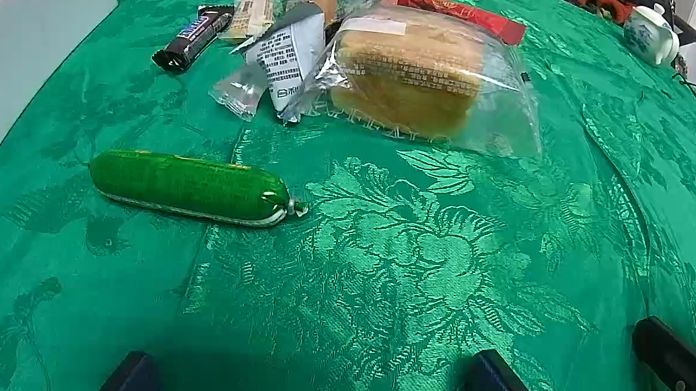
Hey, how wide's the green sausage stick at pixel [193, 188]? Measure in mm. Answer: 23 mm
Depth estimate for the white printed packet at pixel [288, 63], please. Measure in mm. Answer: 159 mm
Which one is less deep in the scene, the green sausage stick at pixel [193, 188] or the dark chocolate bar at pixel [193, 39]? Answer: the green sausage stick
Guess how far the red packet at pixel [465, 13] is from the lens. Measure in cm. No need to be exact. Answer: 23 cm
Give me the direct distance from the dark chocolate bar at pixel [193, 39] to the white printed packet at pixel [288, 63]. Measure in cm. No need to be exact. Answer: 11 cm
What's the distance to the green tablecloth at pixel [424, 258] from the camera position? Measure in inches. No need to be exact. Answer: 5 in
